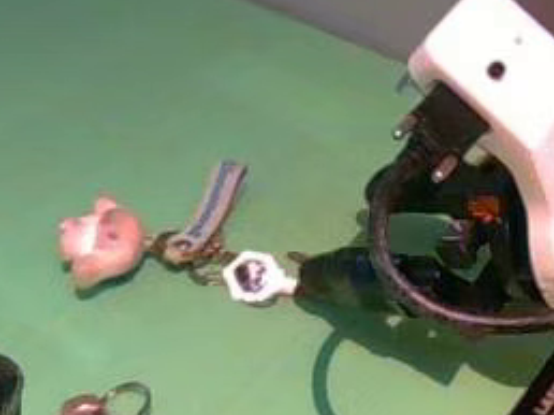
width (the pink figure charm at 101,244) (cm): 3.7
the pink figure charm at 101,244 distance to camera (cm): 36.8
